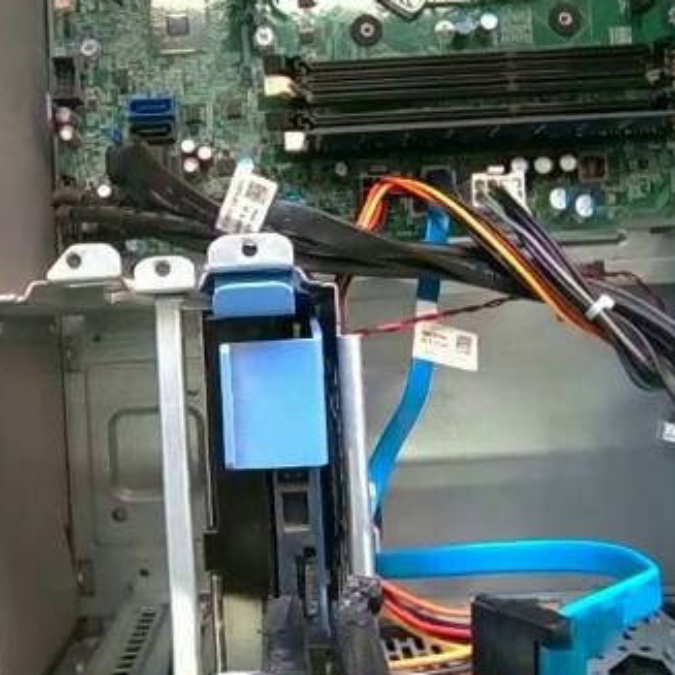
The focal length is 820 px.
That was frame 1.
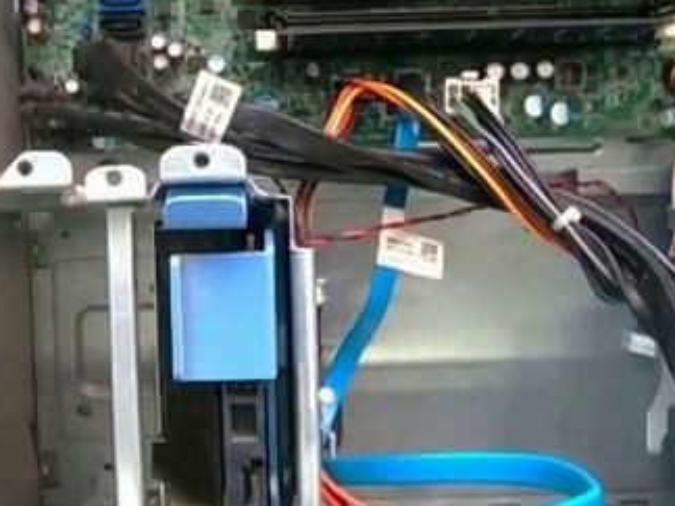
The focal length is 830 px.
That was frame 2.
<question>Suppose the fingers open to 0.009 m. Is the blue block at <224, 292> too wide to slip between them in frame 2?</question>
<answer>yes</answer>
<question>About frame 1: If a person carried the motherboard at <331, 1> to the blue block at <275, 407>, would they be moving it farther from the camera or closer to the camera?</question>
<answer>closer</answer>
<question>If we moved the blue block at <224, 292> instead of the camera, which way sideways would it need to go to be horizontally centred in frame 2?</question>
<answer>right</answer>
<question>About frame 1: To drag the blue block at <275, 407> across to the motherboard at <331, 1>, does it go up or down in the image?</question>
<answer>up</answer>
